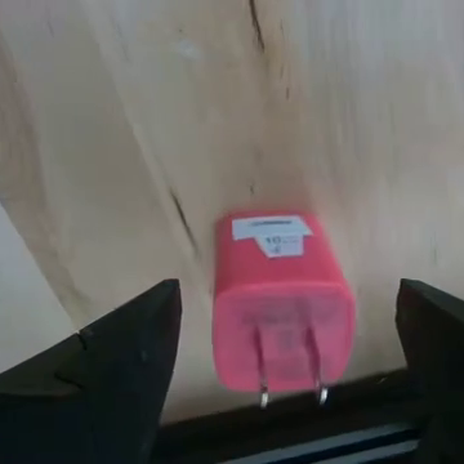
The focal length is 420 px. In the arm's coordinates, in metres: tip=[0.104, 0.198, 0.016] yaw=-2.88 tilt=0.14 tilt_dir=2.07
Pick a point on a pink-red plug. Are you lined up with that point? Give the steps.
Pink-red plug: at (279, 303)
Where the gripper would land: (299, 301)
Error right in the picture ≈ -0.006 m
Error up in the picture ≈ 0.009 m
Picture right, in the arm's axes = (cos(yaw), sin(yaw)) = (cos(-2.88), sin(-2.88)) = (-0.966, -0.259)
Picture up, in the arm's axes = (-sin(yaw), cos(yaw)) = (0.259, -0.966)
Move = error right × picture right + error up × picture up = -0.006 × (-0.966, -0.259) + 0.009 × (0.259, -0.966) = (0.008, -0.007) m
Target = tip + move = (0.104, 0.198) + (0.008, -0.007) = (0.112, 0.191) m
Distance to move = √(0.008² + (-0.007)²) = 0.011 m
Lined up (within 0.02 m)? 0.011 < 0.02, so yes
